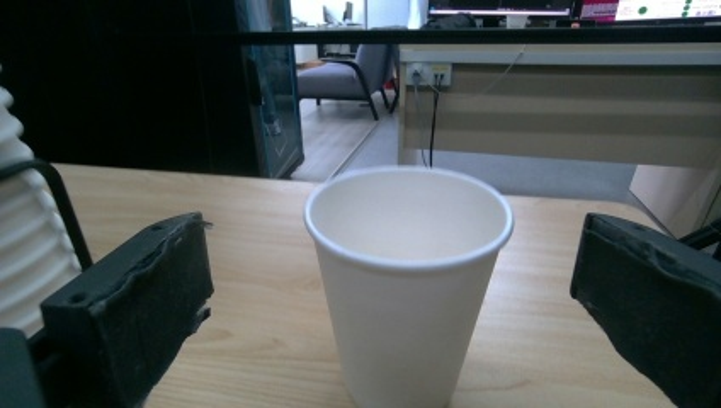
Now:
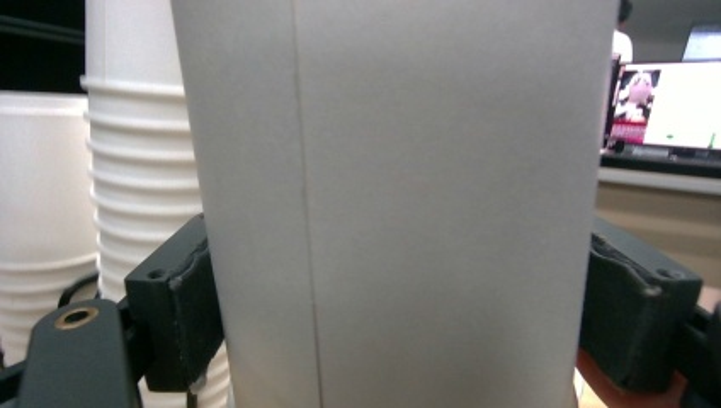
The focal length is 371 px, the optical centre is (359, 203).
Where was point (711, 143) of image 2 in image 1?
[686, 11]
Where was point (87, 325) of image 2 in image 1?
on the gripper
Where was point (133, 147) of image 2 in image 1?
out of view
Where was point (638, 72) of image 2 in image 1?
out of view
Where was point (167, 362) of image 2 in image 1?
on the gripper
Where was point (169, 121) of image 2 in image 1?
out of view
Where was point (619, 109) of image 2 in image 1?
out of view
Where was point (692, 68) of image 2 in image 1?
out of view
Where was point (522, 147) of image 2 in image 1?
out of view
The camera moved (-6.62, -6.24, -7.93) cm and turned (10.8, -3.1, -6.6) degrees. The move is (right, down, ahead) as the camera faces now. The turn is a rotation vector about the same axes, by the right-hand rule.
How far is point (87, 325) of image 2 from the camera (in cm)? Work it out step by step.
In image 1: it moves with the camera, so can't triangulate
Depth ≈ 5.6 cm
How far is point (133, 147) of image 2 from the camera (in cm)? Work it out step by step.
In image 1: out of view, so can't triangulate
Depth ≈ 18.2 cm
